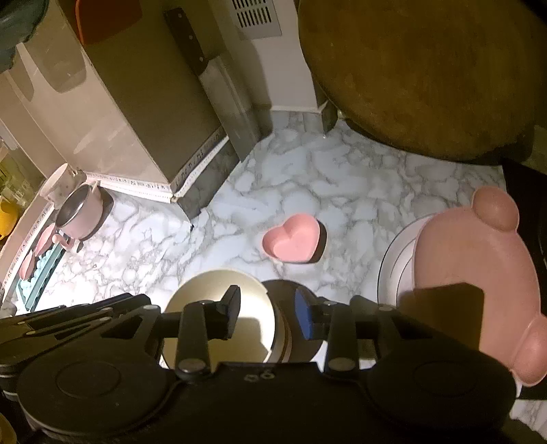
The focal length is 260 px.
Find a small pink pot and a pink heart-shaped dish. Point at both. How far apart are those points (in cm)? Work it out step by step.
Small pink pot: pixel (80, 213), depth ≈ 42.7 cm
Pink heart-shaped dish: pixel (293, 241), depth ≈ 33.5 cm
Gap in the image plane ≈ 43.2 cm
Depth gap = 42.7 - 33.5 = 9.2 cm
Straight-line distance = √(gap in the image plane² + depth gap²) = √(43.2² + 9.2²) = 44.2 cm
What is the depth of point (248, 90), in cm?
43.5
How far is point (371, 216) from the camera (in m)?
0.327
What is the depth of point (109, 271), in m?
0.395
